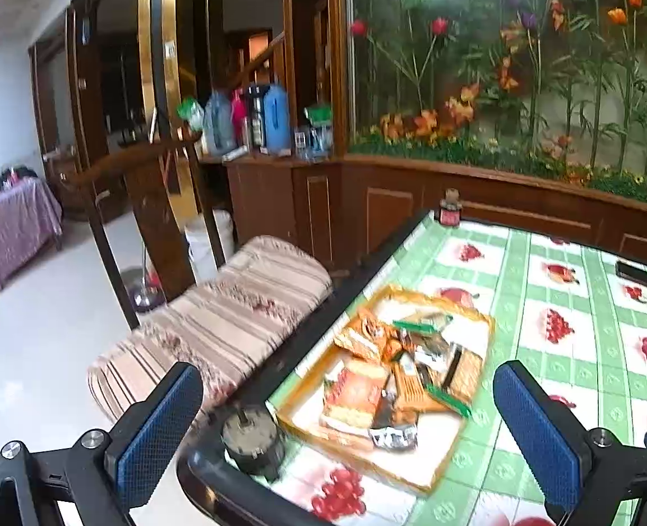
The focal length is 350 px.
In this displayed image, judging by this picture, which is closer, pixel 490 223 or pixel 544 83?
pixel 490 223

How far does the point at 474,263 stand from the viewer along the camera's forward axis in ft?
2.170

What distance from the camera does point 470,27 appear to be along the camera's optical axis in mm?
1092

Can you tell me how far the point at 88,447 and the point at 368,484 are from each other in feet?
1.037

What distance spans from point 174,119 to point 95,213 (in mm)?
1400

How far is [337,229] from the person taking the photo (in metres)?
1.799

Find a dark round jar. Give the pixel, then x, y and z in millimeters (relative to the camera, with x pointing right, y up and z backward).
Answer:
(252, 448), at (-71, -177, -294)

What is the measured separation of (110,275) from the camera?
790 millimetres

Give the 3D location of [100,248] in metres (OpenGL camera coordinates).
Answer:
(-0.574, 0.036, -0.754)

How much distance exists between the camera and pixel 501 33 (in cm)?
104.4

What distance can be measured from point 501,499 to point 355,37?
1696 millimetres

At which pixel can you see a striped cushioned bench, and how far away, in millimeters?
(230, 322), 846 millimeters

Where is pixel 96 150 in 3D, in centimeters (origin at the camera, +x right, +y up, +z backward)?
(-235.7, 114.0, -285.6)

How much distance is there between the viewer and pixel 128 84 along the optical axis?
3.383 meters

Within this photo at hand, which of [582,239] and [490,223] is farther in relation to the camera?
[582,239]

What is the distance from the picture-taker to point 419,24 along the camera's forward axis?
1.191 meters

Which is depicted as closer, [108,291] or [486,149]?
[486,149]

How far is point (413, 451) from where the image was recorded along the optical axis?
32.5 centimetres

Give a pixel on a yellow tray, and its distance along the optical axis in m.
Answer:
[303,431], 0.320 m

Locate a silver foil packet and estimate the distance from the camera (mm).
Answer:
(392,437), 325 mm

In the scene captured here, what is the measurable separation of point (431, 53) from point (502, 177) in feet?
2.036
